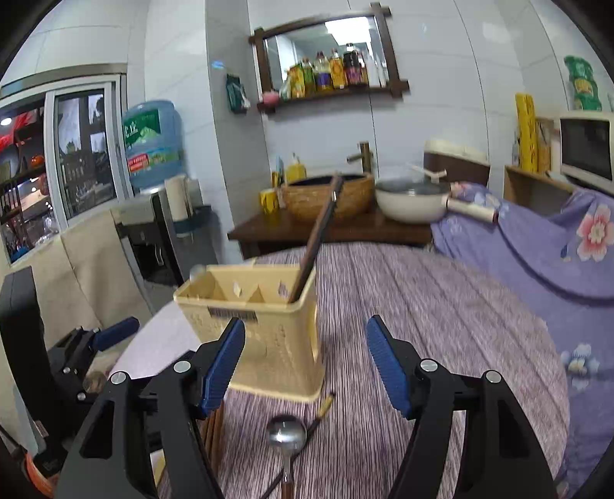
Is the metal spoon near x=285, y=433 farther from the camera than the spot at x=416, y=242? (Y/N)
N

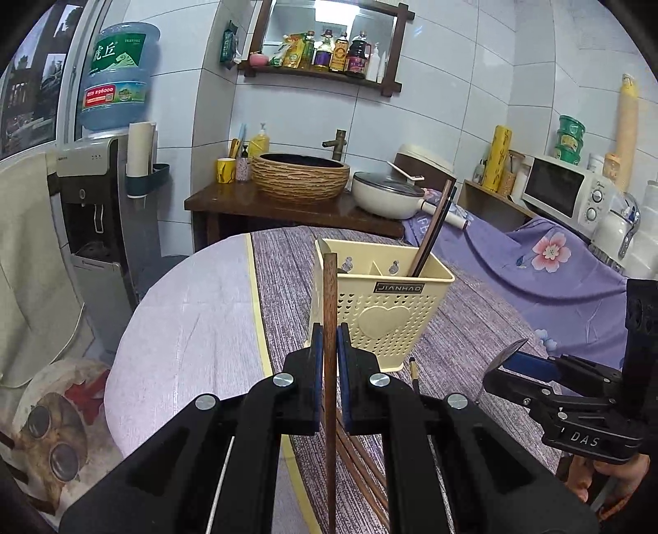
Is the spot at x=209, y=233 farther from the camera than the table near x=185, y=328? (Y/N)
Y

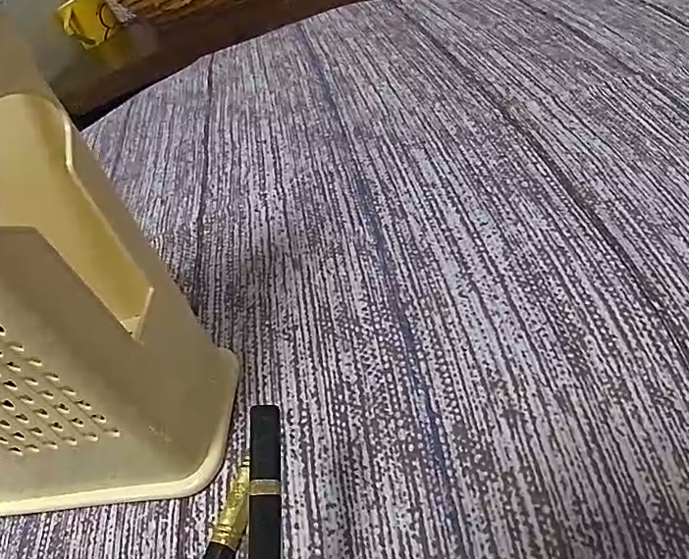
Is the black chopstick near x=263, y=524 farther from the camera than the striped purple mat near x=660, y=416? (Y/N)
N

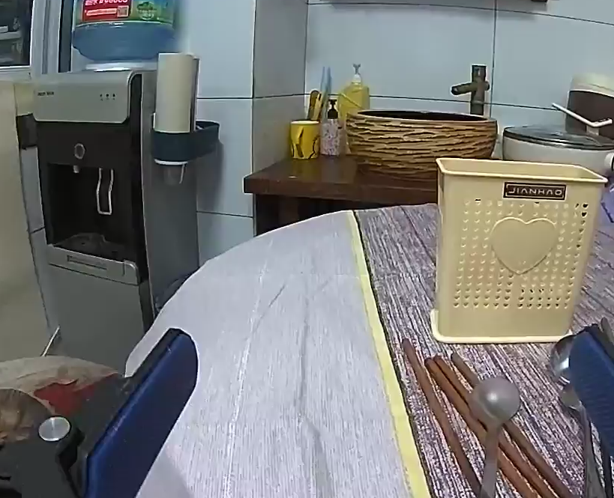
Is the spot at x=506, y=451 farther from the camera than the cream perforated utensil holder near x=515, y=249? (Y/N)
N

